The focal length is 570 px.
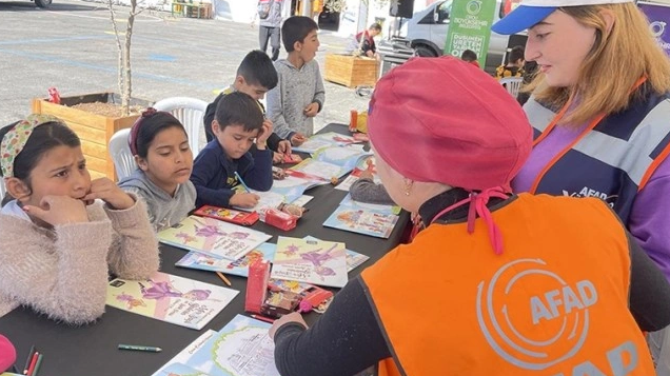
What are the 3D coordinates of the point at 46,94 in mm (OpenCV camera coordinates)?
(-3273, -1067, 6528)

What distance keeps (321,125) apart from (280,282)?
4973mm

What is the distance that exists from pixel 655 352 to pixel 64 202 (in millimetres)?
2303

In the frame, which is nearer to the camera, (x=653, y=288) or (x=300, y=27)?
(x=653, y=288)

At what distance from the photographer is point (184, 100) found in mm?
3797

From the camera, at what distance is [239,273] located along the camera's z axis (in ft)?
5.82

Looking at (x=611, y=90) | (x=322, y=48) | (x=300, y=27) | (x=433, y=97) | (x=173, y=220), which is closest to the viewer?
(x=433, y=97)

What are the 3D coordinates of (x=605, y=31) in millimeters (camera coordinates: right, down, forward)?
(632, -367, 1303)

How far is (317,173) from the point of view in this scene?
9.54ft

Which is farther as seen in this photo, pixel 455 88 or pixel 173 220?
pixel 173 220

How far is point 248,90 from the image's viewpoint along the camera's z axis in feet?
10.3

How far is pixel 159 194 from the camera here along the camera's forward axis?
207cm

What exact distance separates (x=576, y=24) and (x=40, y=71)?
26.3 feet

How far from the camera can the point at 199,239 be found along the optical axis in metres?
1.99

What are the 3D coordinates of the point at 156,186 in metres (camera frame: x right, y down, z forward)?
(-0.65, 0.00, 2.07)

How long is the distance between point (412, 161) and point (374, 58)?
9.66 metres

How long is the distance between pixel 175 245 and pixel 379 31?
9720mm

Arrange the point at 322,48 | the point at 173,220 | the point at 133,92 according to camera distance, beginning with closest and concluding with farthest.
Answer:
the point at 173,220 → the point at 133,92 → the point at 322,48

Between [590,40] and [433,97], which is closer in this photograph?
[433,97]

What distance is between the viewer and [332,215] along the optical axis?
236 cm

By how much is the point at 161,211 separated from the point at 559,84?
4.58 ft

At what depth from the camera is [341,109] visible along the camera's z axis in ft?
25.5

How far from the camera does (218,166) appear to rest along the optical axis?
2.56m
